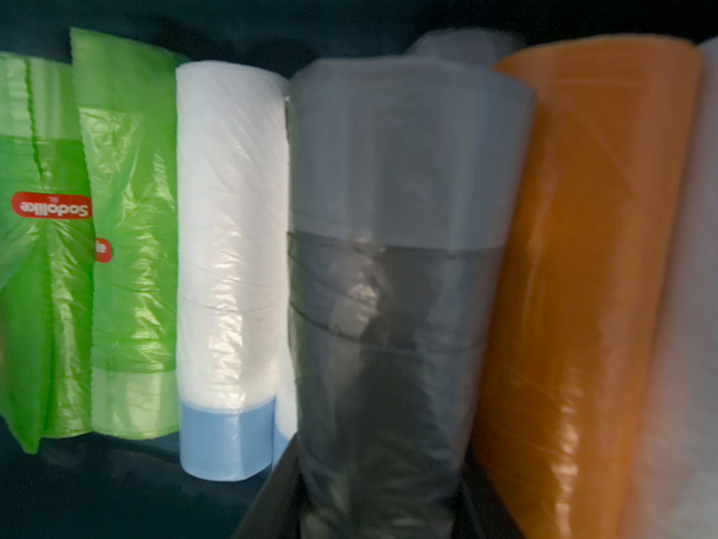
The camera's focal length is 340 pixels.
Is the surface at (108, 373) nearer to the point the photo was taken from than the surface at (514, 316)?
No

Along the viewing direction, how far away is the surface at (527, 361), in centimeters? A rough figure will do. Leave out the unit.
8

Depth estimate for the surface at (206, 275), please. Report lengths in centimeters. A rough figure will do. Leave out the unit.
13

